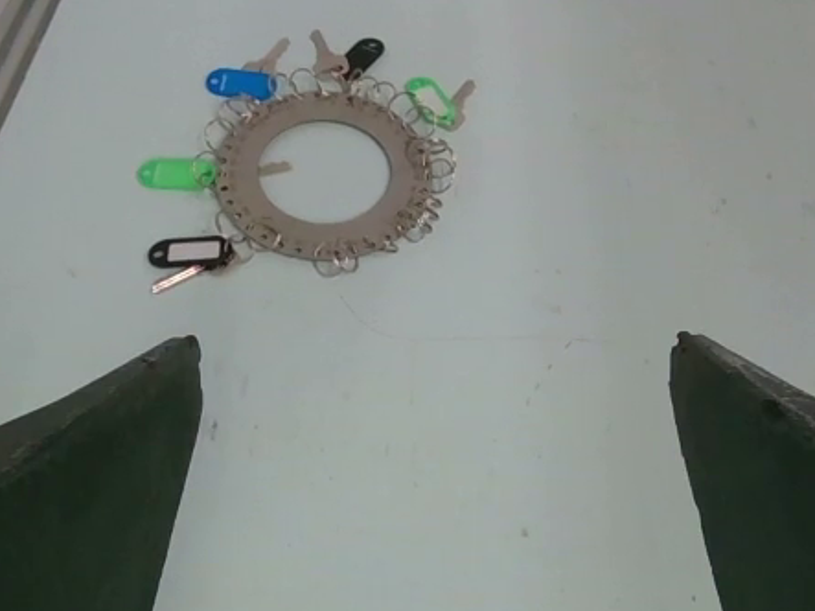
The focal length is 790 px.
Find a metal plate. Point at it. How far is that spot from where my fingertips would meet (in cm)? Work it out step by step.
Where the fingertips would meet: pixel (436, 356), depth ≈ 14.9 cm
Metal plate: pixel (306, 240), depth ≈ 48.8 cm
Forward = object depth − fingertip depth = 48.8 − 14.9 = 33.9 cm
Right of the fingertips ≈ -8.4 cm
Down from the fingertips ≈ -2.8 cm
Distance = √(forward² + right² + down²) = √(33.9² + (-8.4)² + (-2.8)²) = 35.0 cm
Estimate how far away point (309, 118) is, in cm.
54.5
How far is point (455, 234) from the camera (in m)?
0.51
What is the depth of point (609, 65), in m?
0.61
